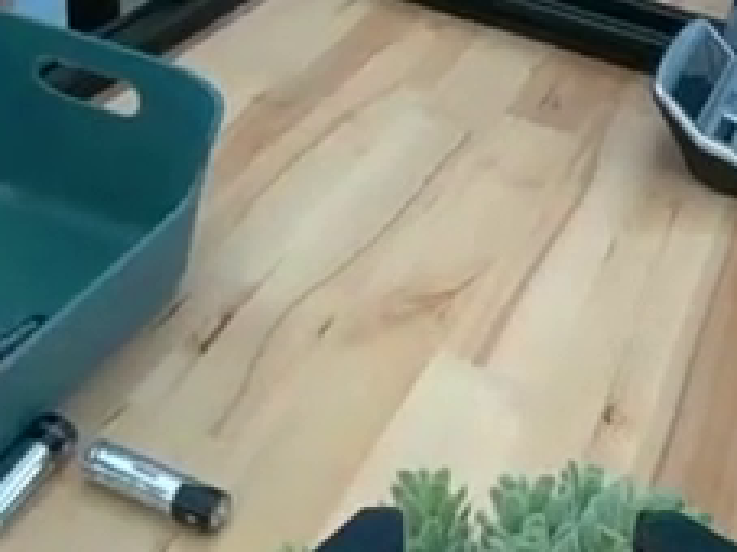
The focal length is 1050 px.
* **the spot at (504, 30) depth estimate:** 68.7 centimeters
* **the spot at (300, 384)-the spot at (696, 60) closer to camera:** the spot at (300, 384)
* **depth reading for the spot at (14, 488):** 32.8 centimeters
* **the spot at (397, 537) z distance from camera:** 9.6 centimeters
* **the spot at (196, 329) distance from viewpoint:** 41.9 centimeters
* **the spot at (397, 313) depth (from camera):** 44.0 centimeters
